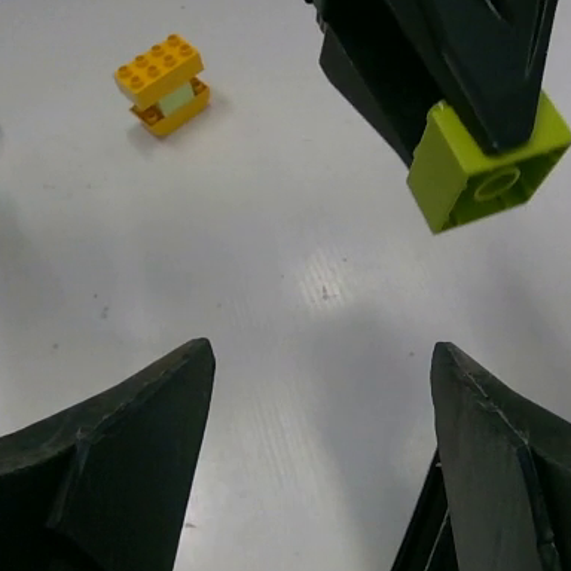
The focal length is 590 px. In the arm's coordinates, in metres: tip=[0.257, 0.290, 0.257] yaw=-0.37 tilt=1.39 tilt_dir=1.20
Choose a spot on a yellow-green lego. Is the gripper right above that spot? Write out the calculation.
Yellow-green lego: at (458, 183)
Going straight down, the gripper lands at: (342, 503)
Gap right in the picture ~ 0.034 m
Gap up in the picture ~ 0.034 m
Picture right, in the arm's axes = (cos(yaw), sin(yaw)) = (cos(-0.37), sin(-0.37)) = (0.932, -0.362)
Picture up, in the arm's axes = (-sin(yaw), cos(yaw)) = (0.362, 0.932)
Move = gap right * picture right + gap up * picture up = 0.034 * (0.932, -0.362) + 0.034 * (0.362, 0.932) = (0.044, 0.019) m
Target = tip + move = (0.257, 0.290) + (0.044, 0.019) = (0.301, 0.309) m
Distance to move = sqrt(0.044**2 + 0.019**2) = 0.048 m
Lined up (within 0.02 m)? 0.048 >= 0.02, so no
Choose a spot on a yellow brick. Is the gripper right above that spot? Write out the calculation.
Yellow brick: at (158, 72)
Going straight down, the gripper lands at: (342, 503)
Gap right in the picture ~ -0.143 m
Gap up in the picture ~ 0.307 m
Picture right, in the arm's axes = (cos(yaw), sin(yaw)) = (cos(-0.37), sin(-0.37)) = (0.932, -0.362)
Picture up, in the arm's axes = (-sin(yaw), cos(yaw)) = (0.362, 0.932)
Move = gap right * picture right + gap up * picture up = -0.143 * (0.932, -0.362) + 0.307 * (0.362, 0.932) = (-0.022, 0.338) m
Target = tip + move = (0.257, 0.290) + (-0.022, 0.338) = (0.235, 0.628) m
Distance to move = sqrt((-0.022)**2 + 0.338**2) = 0.339 m
Lined up (within 0.02 m)? 0.339 >= 0.02, so no
